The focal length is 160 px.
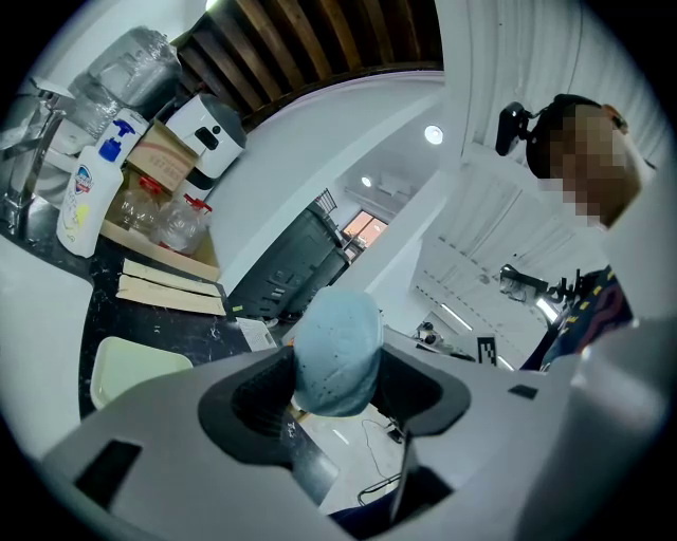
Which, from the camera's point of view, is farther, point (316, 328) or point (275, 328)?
point (275, 328)

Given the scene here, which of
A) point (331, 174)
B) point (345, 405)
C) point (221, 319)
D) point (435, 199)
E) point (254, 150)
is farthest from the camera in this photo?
point (435, 199)

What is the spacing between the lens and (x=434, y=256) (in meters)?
3.294

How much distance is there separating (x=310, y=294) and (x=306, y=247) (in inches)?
31.37

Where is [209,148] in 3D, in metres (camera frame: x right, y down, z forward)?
(-0.765, -0.728, 0.664)

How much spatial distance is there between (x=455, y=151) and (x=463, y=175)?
1.530 feet

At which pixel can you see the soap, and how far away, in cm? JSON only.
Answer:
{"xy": [336, 352], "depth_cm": 7.5}

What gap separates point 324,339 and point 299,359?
0.018 meters

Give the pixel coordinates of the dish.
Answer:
[125,370]

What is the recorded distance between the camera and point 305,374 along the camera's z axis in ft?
0.246

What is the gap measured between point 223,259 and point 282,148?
2.523 ft

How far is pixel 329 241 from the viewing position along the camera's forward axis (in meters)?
1.184

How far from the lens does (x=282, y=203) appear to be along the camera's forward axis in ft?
1.967

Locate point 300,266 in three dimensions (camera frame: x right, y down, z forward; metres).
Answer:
(-0.260, -0.018, 1.117)

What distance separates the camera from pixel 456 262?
272.7 centimetres

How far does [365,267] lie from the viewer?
1308 mm

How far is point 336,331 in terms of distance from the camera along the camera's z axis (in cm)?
8.0

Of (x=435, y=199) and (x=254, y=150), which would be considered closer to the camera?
(x=254, y=150)

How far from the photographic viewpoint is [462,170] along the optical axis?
1.299 m
